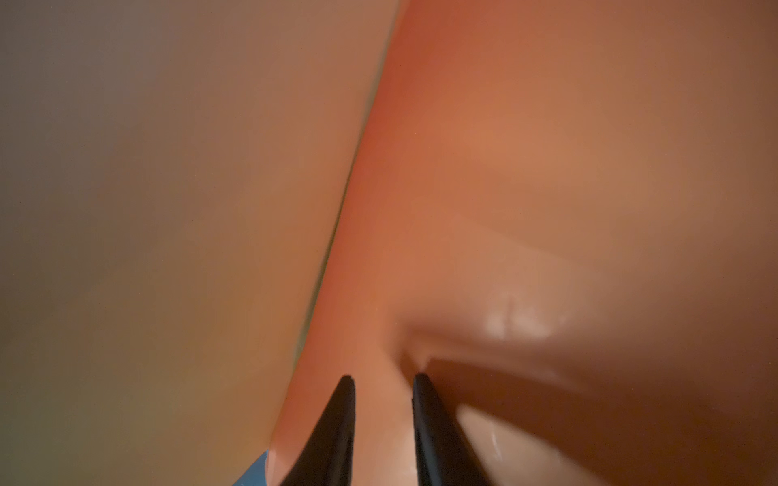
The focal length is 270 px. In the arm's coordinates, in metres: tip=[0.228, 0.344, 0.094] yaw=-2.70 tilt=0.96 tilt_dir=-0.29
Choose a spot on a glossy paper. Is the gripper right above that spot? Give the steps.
Glossy paper: at (548, 168)
Where the gripper would land: (411, 383)
Error right in the picture ≈ 0.052 m
Error up in the picture ≈ 0.064 m
Picture right, in the arm's axes = (cos(yaw), sin(yaw)) = (cos(-2.70), sin(-2.70)) = (-0.904, -0.427)
Picture up, in the arm's axes = (-sin(yaw), cos(yaw)) = (0.427, -0.904)
Move = error right · picture right + error up · picture up = 0.052 · (-0.904, -0.427) + 0.064 · (0.427, -0.904) = (-0.020, -0.080) m
Goal = tip + move = (0.228, 0.344) + (-0.020, -0.080) = (0.208, 0.264) m
Distance to move = √((-0.020)² + (-0.080)²) = 0.082 m
Lined up (within 0.02 m)? 0.082 ≥ 0.02, so no
